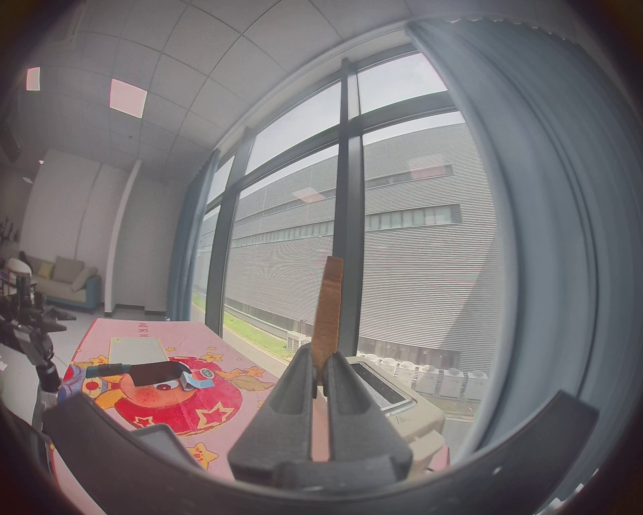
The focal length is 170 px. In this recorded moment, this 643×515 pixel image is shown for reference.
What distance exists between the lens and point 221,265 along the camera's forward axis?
1.56m

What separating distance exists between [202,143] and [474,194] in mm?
3194

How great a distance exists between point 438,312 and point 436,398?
13.09 inches

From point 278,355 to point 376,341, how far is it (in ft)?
2.15

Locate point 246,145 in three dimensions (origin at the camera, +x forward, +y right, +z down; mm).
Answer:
(1834, -934, -1393)

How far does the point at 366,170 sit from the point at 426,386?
95.7 cm

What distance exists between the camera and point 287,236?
105.8 centimetres

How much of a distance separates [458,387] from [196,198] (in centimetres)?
306.3

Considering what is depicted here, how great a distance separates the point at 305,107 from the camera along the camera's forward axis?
4.482 ft

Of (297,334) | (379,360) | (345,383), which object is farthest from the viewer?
(297,334)

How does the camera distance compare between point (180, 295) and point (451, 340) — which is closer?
point (451, 340)

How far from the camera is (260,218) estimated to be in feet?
4.28

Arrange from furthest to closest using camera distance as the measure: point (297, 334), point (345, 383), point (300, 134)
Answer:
point (300, 134), point (297, 334), point (345, 383)

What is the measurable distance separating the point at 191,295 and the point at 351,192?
7.383 feet

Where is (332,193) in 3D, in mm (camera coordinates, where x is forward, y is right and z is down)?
(889, 57, -335)

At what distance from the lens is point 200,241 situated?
2.09 metres

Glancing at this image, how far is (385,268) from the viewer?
25.53 inches

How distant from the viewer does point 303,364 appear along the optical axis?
70mm

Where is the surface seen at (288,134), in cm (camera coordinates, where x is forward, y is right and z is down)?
(141.2, -31.7, -114.3)

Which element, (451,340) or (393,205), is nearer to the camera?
(451,340)

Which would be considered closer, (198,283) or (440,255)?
(440,255)

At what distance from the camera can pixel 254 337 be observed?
3.741 ft

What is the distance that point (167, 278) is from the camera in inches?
102.74
